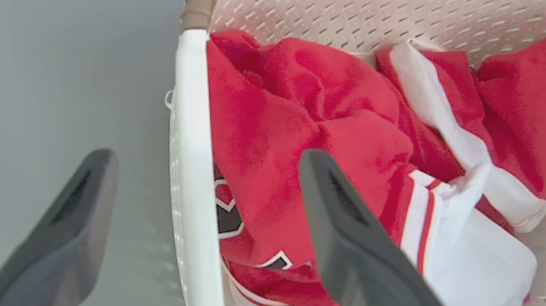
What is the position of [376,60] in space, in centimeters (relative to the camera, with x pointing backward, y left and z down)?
(-30.2, -6.3, -5.8)

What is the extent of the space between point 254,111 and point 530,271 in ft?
0.633

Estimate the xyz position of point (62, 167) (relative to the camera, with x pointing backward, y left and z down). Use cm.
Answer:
(-25.8, 12.3, 0.9)

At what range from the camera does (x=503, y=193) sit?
0.271 m

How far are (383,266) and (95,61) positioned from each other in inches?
9.46

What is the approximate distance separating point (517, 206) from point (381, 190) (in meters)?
0.090

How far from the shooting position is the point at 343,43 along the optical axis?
0.282 m

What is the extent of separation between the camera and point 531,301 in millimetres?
281

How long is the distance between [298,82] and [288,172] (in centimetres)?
4.6

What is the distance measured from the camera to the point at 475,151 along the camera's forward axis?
0.272m

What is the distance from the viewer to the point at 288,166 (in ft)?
0.644

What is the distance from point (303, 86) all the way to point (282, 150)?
0.038 metres

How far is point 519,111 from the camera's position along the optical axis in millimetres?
272

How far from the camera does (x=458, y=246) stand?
0.261 m

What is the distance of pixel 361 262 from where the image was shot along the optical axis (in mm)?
81

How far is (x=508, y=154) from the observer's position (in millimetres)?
278

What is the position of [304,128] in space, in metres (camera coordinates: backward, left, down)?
(-0.197, -0.013, -0.010)

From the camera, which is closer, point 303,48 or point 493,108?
point 303,48

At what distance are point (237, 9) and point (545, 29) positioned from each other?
187mm
